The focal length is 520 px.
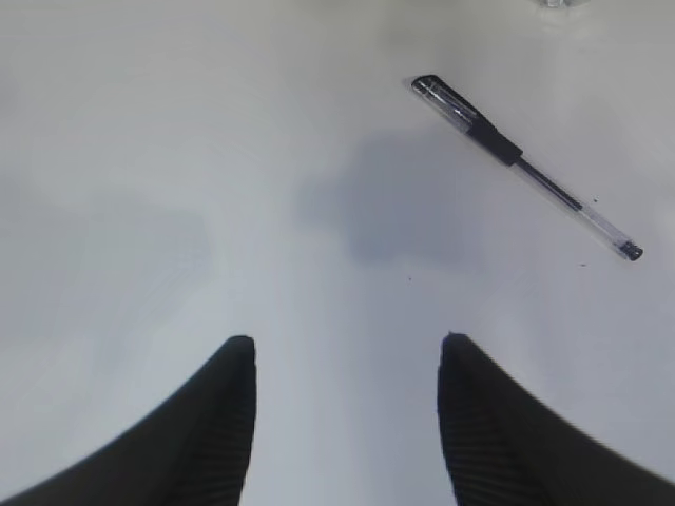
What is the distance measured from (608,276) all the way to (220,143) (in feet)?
0.708

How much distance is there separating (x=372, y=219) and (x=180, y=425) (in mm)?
197

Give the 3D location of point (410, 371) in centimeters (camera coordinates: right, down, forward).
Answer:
(3.7, 6.9, 26.4)

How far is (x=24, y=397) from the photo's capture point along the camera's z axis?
0.244 m

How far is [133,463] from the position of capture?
0.232ft

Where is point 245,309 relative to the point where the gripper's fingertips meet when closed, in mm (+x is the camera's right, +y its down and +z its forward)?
(-48, 5, 138)

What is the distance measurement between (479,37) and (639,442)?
0.757ft

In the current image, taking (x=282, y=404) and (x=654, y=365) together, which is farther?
(x=654, y=365)

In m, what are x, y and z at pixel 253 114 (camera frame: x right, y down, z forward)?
(-0.043, -0.063, 0.268)

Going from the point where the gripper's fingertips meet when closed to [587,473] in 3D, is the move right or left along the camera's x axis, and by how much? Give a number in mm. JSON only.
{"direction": "right", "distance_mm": 30}

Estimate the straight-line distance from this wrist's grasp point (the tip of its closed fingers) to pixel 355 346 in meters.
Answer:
0.144

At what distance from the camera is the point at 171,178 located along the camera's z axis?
261 millimetres

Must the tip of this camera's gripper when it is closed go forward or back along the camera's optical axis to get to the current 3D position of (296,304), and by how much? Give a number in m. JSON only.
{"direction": "forward", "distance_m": 0.141}

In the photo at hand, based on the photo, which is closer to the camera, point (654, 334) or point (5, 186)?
point (5, 186)

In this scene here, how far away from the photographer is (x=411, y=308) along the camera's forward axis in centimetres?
26.7

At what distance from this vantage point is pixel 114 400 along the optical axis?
248 mm

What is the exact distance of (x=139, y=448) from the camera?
0.075m

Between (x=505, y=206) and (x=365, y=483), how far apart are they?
0.158 meters

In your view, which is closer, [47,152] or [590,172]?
[47,152]

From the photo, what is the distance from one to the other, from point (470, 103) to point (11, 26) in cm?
23.7

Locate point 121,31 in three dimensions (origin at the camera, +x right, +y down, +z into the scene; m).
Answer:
(-0.109, -0.104, 0.266)

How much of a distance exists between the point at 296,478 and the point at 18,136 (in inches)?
8.44

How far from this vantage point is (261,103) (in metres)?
0.269

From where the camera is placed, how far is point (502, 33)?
286 millimetres

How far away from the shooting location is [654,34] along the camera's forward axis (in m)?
0.296
